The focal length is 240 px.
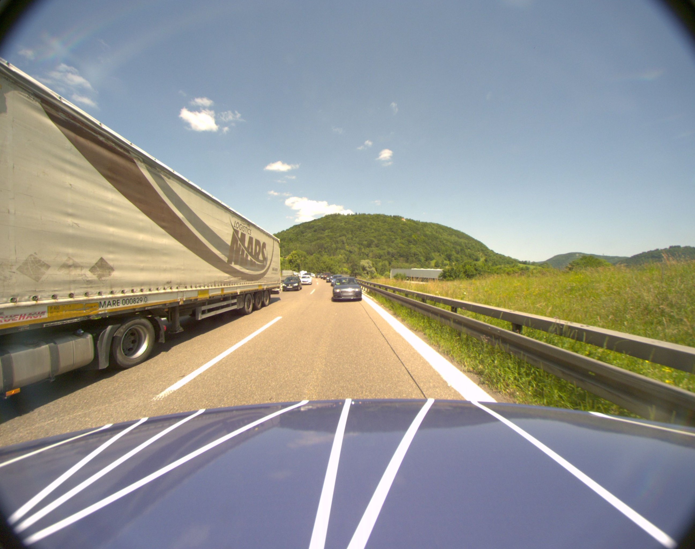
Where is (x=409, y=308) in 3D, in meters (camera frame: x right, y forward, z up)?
(2.01, 8.04, -1.04)

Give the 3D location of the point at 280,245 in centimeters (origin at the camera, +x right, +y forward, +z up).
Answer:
(-442, 1568, 205)

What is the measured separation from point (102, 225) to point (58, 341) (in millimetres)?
1960

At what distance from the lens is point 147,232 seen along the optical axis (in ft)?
15.8

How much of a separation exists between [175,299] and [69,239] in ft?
7.76

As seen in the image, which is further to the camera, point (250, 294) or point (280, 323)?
point (250, 294)

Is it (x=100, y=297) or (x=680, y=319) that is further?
(x=680, y=319)

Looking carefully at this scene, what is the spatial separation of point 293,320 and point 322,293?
12284 millimetres

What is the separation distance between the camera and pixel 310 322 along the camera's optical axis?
865 centimetres

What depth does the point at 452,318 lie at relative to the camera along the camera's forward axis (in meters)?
5.54

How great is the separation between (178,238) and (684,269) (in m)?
15.5

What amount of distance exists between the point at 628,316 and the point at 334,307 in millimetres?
9980

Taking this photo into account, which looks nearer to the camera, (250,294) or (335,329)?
(335,329)

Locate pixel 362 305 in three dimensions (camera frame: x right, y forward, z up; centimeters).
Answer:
(73, 1268, -148)

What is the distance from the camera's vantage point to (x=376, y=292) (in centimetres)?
1523

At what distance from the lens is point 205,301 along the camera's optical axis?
22.3ft

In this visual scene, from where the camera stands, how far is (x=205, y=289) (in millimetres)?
6836

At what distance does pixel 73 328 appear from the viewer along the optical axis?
11.3 ft

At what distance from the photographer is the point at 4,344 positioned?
2.69 meters

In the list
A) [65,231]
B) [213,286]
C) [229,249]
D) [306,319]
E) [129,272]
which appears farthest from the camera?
[306,319]

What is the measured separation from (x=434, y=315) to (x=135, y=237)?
6.37 meters

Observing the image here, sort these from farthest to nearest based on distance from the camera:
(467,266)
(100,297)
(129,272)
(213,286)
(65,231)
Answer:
(467,266)
(213,286)
(129,272)
(100,297)
(65,231)

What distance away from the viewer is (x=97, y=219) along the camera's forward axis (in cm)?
381
